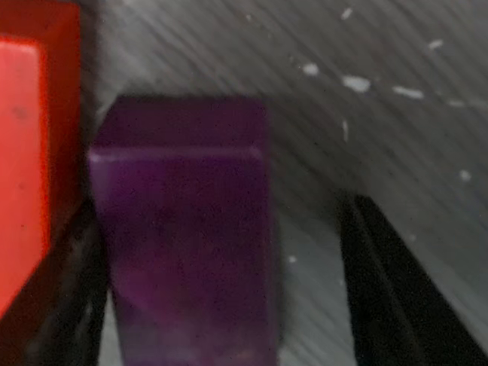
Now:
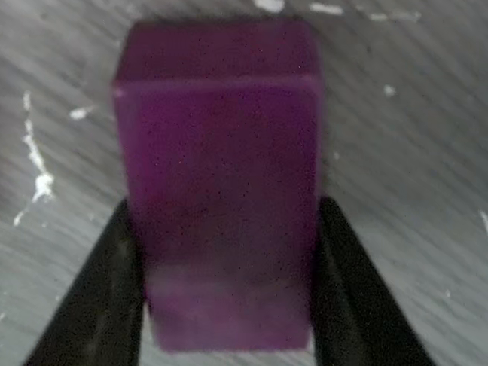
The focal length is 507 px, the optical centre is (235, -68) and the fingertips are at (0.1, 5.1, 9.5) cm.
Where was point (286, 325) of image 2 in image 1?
out of view
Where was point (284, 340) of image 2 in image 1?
out of view
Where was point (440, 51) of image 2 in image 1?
out of view
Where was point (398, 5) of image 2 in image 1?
[475, 93]
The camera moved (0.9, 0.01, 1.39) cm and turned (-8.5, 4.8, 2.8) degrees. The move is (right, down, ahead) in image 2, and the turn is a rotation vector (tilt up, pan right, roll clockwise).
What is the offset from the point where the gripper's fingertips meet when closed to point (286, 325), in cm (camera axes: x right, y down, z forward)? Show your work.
In image 1: out of view, so can't triangulate
Depth ≈ 8.8 cm
Right of the camera ≈ 0.9 cm
Down from the camera ≈ 6.3 cm
Offset = (right, down, depth) - fingertips = (0.9, 6.3, 8.8) - (0.1, 5.1, 9.5) = (0.8, 1.2, -0.7) cm
Is that point where the fingertips would close? yes
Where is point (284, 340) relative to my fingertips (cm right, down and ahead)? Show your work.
In image 1: out of view, so can't triangulate
Depth ≈ 8.9 cm
Right of the camera ≈ 0.9 cm
Down from the camera ≈ 6.7 cm
Offset = (right, down, depth) - fingertips = (0.9, 6.7, 8.9) - (0.1, 5.1, 9.5) = (0.8, 1.6, -0.6) cm
Is that point where the fingertips would close? maybe
